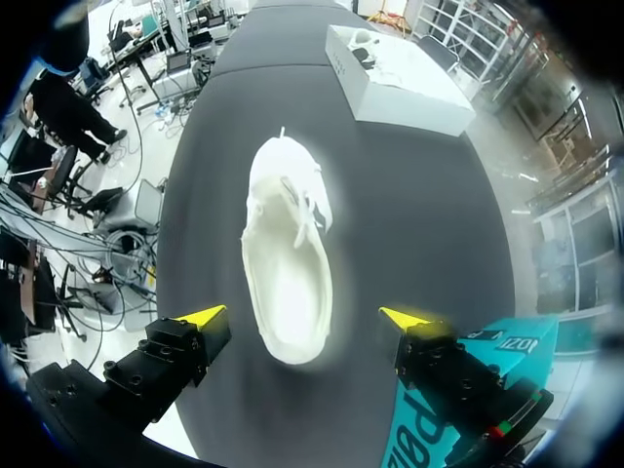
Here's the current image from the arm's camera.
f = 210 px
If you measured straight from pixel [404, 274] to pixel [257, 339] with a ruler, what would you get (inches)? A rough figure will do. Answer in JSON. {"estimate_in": 9}
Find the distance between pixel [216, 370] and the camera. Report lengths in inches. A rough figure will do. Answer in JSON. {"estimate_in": 9}
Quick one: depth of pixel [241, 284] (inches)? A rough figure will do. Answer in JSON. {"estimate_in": 10}
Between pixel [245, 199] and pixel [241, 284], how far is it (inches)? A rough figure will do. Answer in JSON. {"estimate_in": 5}
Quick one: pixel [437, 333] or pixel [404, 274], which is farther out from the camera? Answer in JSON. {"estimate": "pixel [404, 274]"}
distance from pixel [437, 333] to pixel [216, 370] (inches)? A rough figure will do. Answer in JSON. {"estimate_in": 11}
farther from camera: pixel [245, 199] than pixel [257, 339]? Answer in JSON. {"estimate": true}
